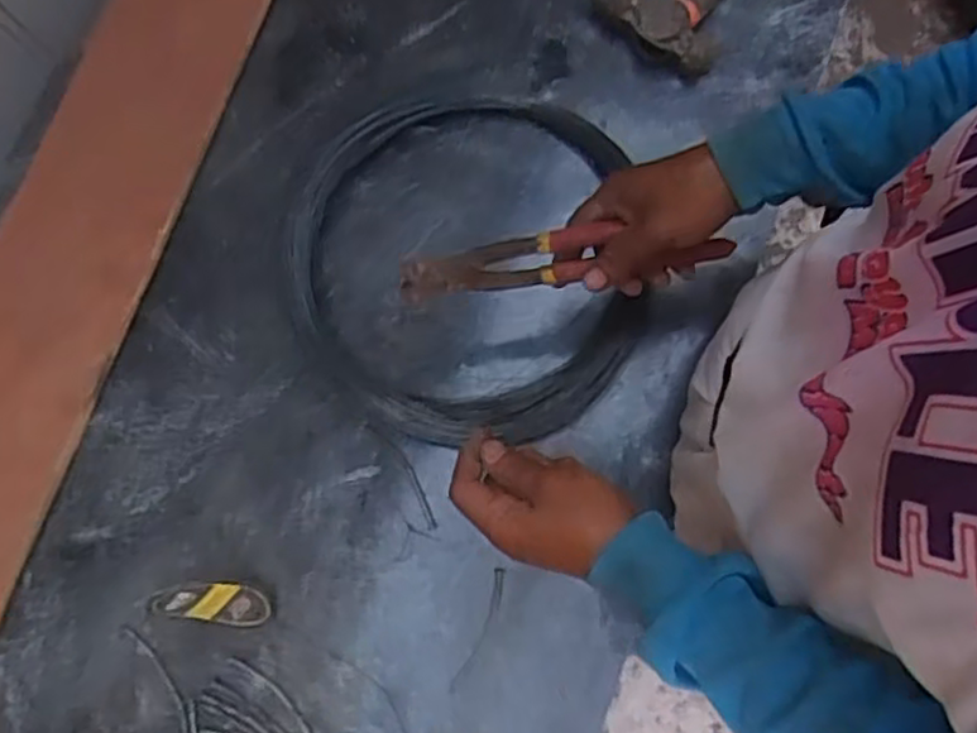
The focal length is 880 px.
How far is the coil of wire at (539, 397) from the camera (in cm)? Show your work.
Edge pixels: (291, 301), (648, 301)
Real size ≈ 29.2 cm
Apparent size = 648 - 291 = 357 px
Depth = focal length · real size / apparent size = 880 · 29.2 / 357 = 72.0 cm
